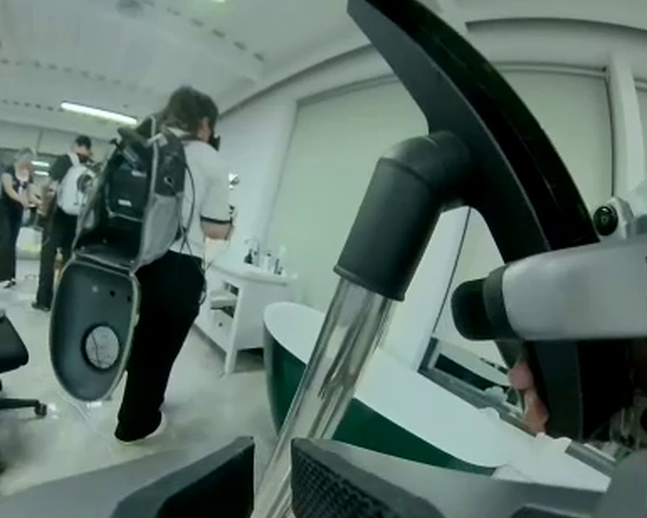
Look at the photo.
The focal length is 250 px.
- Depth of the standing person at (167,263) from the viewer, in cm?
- 73.0 cm
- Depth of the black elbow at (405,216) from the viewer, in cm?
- 11.7 cm
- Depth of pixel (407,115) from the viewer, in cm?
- 184.8 cm
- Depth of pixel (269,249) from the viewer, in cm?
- 249.3 cm
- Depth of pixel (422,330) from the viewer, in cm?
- 134.8 cm
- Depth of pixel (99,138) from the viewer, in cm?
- 343.0 cm
